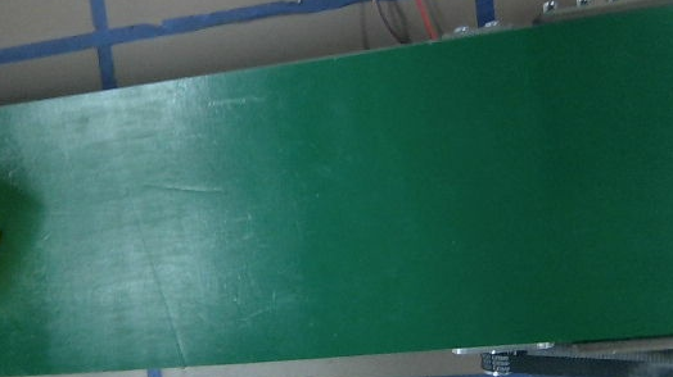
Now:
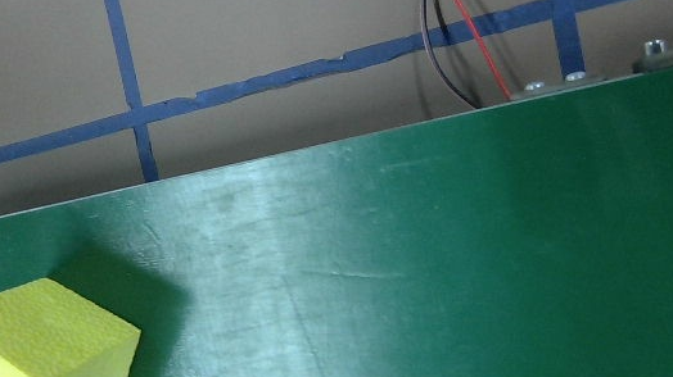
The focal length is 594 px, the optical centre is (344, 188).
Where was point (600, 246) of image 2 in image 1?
[501, 153]
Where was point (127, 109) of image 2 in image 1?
[93, 30]
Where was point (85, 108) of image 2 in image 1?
[50, 26]
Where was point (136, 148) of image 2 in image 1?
[98, 64]
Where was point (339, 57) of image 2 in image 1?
[297, 0]
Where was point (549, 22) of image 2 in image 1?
out of view
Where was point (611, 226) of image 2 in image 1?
[510, 137]
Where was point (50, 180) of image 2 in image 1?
[7, 92]
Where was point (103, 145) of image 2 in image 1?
[65, 62]
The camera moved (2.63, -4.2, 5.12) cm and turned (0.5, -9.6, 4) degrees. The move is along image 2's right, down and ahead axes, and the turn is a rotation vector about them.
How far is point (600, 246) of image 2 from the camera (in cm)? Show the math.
Match in image 1: (501, 153)
Lens distortion: small
Corrected for the turn = (501, 153) rotated by (-0.5, 9.6, -4) degrees = (610, 141)
Shift in y = 141 − 246 = -105 px
Pixels from centre = 141 − 188 = -47 px
Depth = (focal length × move down − pixels from centre × move ahead) / shift = (594 × (-4.2) − (-47) × 5.12) / (-105) = (-2494.8 − (-240.64)) / (-105) = -2254.16 / (-105) = 21.5 cm
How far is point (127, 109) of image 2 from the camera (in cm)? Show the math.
Match in image 1: (93, 30)
Lens distortion: small
Corrected for the turn = (93, 30) rotated by (-0.5, 9.6, -4) degrees = (194, 58)
Shift in x = 194 − 127 = 67 px
Pixels from centre = 194 − 344 = -150 px
Depth = (focal length × move right − pixels from centre × move ahead) / shift = (594 × 2.63 − (-150) × 5.12) / 67 = (1562.22 − (-768)) / 67 = 2330.22 / 67 = 34.8 cm
